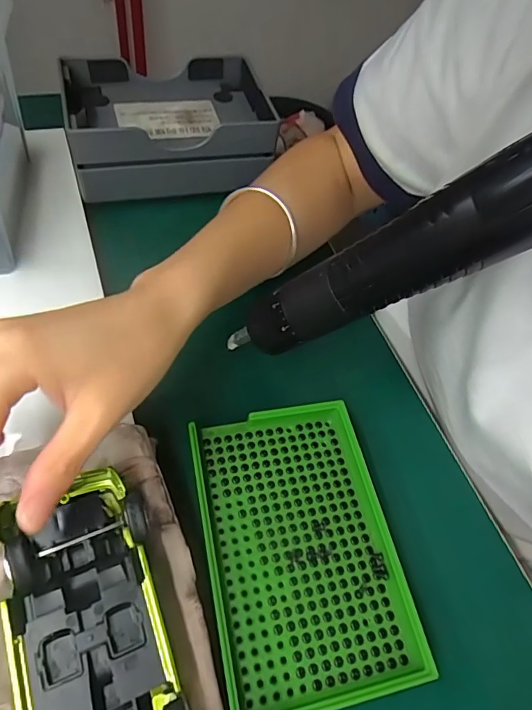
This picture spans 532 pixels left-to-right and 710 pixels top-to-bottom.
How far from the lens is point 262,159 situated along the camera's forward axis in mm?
371

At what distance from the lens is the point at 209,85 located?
0.402 m

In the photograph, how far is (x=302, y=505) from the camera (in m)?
0.245

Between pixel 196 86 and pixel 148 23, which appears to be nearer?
pixel 196 86

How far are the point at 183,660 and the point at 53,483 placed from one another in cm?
8.8

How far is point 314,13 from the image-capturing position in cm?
61.7

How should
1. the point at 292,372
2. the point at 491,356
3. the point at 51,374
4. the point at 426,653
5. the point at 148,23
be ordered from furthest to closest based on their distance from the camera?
the point at 148,23 → the point at 292,372 → the point at 491,356 → the point at 426,653 → the point at 51,374

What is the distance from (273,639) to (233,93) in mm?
407

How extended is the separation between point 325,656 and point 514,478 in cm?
13.3

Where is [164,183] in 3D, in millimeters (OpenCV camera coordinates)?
(-80, -134, 365)

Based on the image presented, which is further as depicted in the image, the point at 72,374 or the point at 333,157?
the point at 333,157

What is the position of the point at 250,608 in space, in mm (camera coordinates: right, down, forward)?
(-7, 118, 217)

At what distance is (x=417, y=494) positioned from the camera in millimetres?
284

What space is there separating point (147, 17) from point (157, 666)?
670 millimetres

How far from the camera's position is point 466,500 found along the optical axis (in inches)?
11.00

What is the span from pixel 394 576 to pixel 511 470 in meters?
0.084

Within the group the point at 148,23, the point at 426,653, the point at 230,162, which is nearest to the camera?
the point at 426,653

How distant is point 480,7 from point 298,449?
0.228 meters

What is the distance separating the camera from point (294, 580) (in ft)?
0.738

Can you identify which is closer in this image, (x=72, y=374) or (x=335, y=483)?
(x=72, y=374)

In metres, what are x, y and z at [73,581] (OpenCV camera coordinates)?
(-0.079, 0.093, 0.192)

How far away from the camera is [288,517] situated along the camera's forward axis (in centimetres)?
24.1

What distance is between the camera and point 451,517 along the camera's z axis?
10.84 inches
